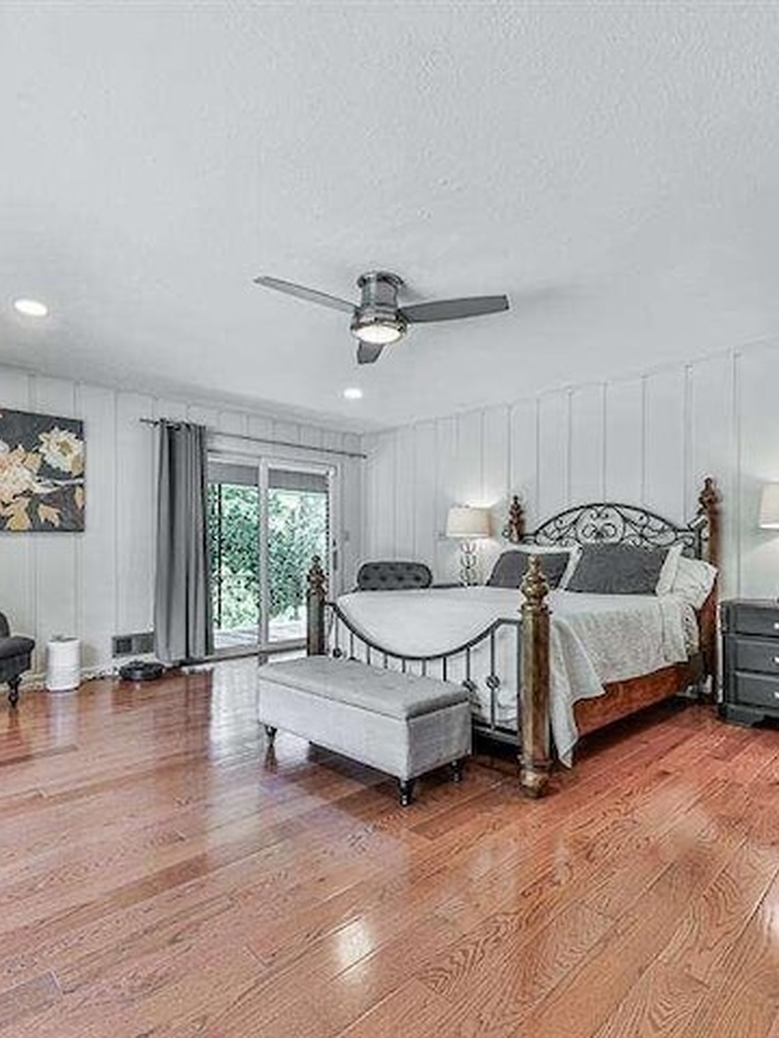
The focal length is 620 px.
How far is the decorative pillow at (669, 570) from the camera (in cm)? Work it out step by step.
Endpoints: (677, 545), (662, 595)
Actual span ≈ 36.3 cm
Span in pixels = √((677 - 662)² + (595 - 545)²) = 52 px
Depth = focal length · actual span / span in pixels = 620 · 36.3 / 52 = 432.8 cm
